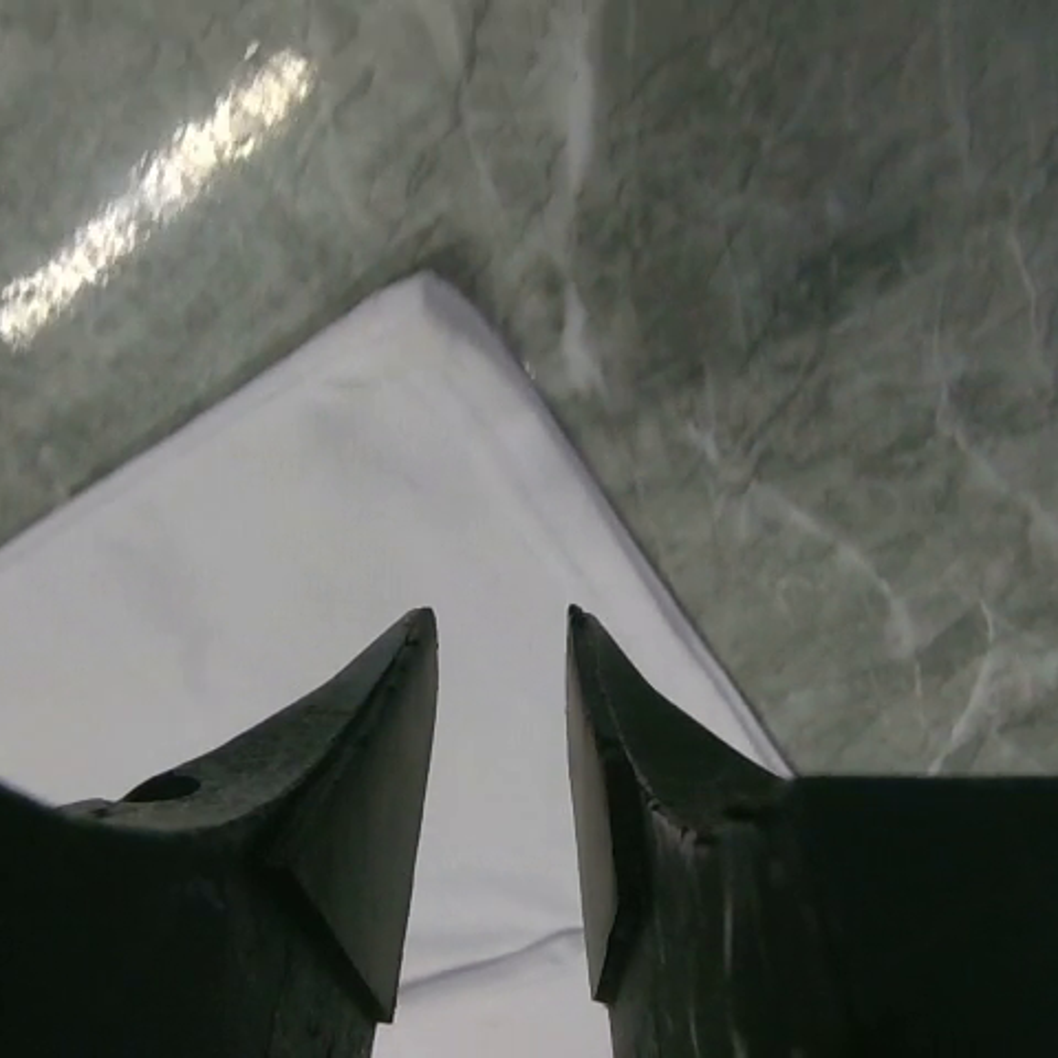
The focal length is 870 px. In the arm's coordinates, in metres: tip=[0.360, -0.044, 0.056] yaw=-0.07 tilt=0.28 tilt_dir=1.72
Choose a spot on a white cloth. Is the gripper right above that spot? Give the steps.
White cloth: pixel (391, 472)
Where the gripper would land: (519, 493)
Gap right in the picture ≈ -0.027 m
Gap up in the picture ≈ 0.005 m
Picture right, in the arm's axes = (cos(yaw), sin(yaw)) = (cos(-0.07), sin(-0.07)) = (0.998, -0.070)
Picture up, in the arm's axes = (-sin(yaw), cos(yaw)) = (0.070, 0.998)
Move = gap right × picture right + gap up × picture up = -0.027 × (0.998, -0.070) + 0.005 × (0.070, 0.998) = (-0.027, 0.007) m
Goal = tip + move = (0.360, -0.044) + (-0.027, 0.007) = (0.333, -0.037) m
Length of the move = √((-0.027)² + 0.007²) = 0.028 m
Lined up (within 0.02 m)? 0.028 ≥ 0.02, so no
